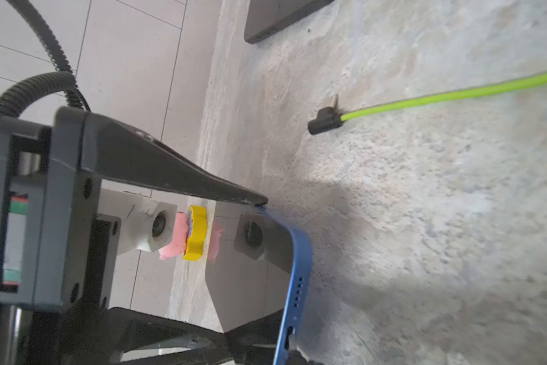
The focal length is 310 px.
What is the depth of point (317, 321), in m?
0.14
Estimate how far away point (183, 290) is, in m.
0.38
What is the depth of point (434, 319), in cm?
9.6
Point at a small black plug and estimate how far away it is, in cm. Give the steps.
Position in the image: (326, 120)
Endpoints: (307, 124), (341, 114)
Size in pixels = √((341 − 307)² + (124 − 114)²) = 35 px
Physical size ≈ 1.8 cm
Depth = focal length × physical size ÷ size in pixels = 310 × 1.8 ÷ 35 = 15.9 cm
